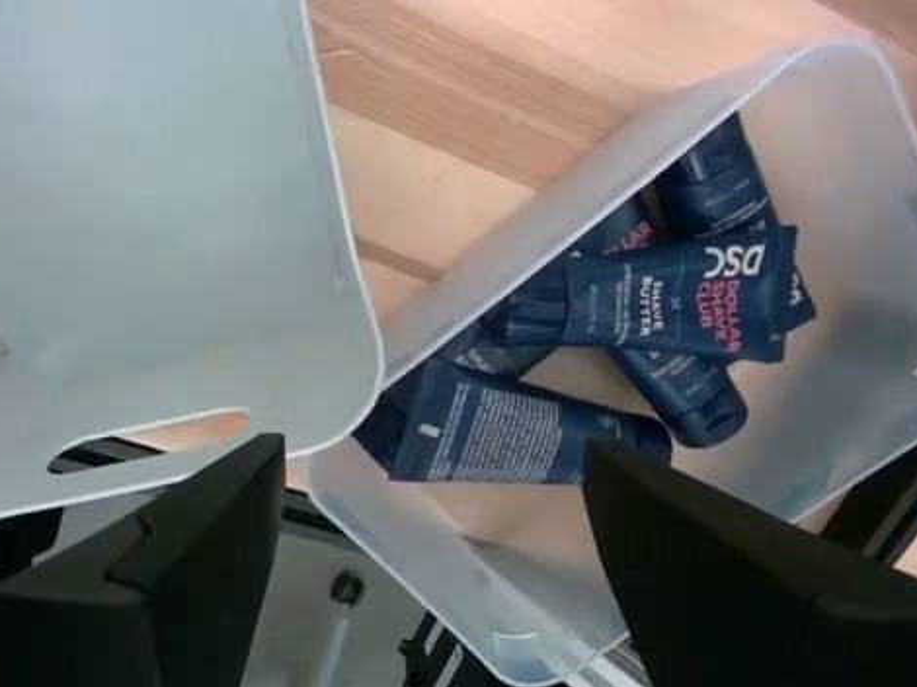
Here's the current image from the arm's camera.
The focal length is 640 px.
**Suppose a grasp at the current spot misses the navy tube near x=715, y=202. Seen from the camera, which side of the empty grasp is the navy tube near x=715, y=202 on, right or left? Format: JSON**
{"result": "right"}

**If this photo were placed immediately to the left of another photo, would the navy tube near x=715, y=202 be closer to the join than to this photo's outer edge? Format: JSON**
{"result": "yes"}

